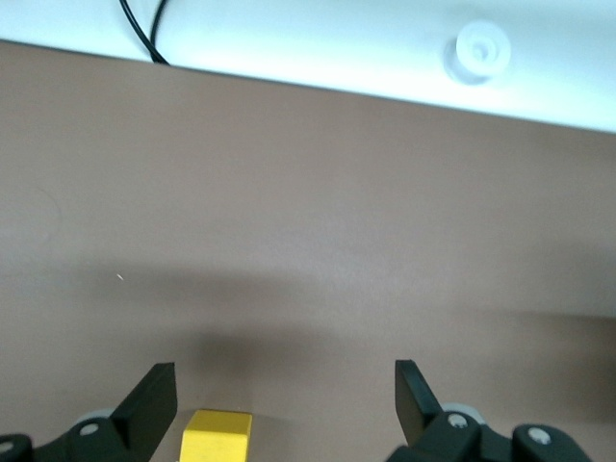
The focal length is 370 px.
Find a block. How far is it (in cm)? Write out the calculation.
Location: (218, 435)
Edges: (182, 435), (249, 435)
Apparent size = 249 − 182 = 67 px
Actual size ≈ 5.1 cm
Depth = focal length × actual size / apparent size = 370 × 5.1 / 67 = 28.2 cm
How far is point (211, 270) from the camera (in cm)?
34.4
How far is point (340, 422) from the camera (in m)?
0.335
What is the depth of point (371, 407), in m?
0.338
